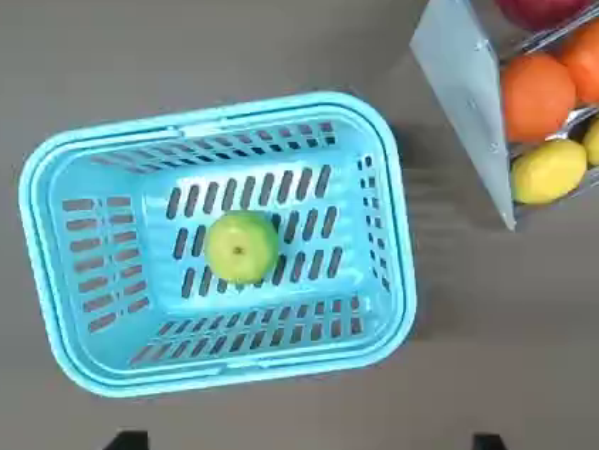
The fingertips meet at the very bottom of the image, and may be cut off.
- What depth does the camera see the basket located at (x=71, y=295) at? Give it in cm.
- 49.4 centimetres
- Along the approach axis only, how far from the fingertips to the green apple located at (x=242, y=249)? Give it in cm.
- 42.4 centimetres
- What lateral correction lines the TCP up with the green apple located at (x=242, y=249)? Give it in cm.
- 10.5 centimetres to the left
- I need to center on the basket located at (x=71, y=295). Shift left or right?
- left
